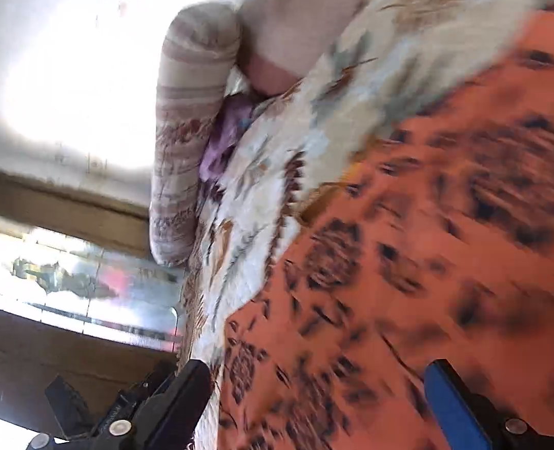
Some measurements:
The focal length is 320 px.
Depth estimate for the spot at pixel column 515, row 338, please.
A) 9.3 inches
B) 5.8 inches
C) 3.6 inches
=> C
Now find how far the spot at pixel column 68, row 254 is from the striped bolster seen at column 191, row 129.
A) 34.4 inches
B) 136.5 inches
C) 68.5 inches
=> A
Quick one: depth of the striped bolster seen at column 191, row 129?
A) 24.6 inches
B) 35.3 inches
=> A
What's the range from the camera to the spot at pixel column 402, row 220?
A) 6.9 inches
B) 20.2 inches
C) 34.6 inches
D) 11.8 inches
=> A
